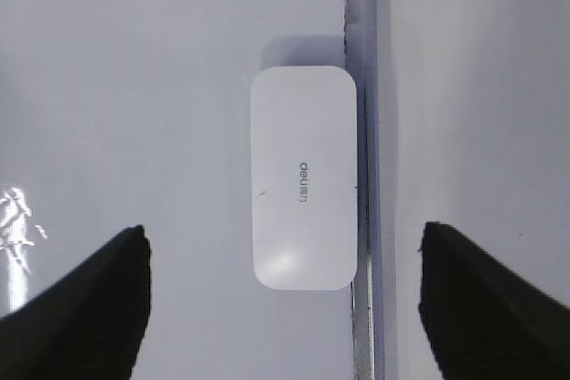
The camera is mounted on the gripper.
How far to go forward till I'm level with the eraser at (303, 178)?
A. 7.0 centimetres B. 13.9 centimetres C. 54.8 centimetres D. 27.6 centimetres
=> B. 13.9 centimetres
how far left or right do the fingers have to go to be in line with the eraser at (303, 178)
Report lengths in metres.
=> 0.014 metres to the right.
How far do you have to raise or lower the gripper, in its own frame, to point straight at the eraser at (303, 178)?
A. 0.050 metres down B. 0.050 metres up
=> A. 0.050 metres down
